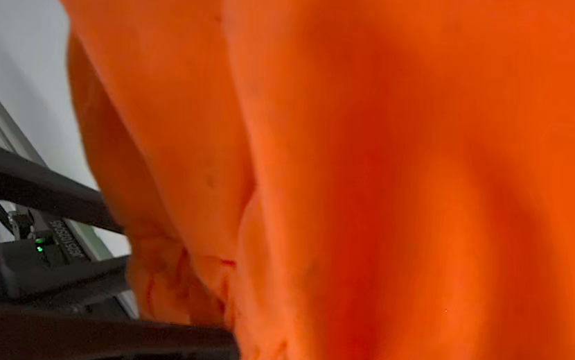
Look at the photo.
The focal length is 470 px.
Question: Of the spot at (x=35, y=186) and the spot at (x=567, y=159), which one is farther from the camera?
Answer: The spot at (x=35, y=186).

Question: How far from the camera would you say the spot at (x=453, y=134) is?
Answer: Around 6.5 centimeters.

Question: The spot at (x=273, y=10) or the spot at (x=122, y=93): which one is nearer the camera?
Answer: The spot at (x=273, y=10).

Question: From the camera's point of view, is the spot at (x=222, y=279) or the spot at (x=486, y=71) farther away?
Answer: The spot at (x=222, y=279).

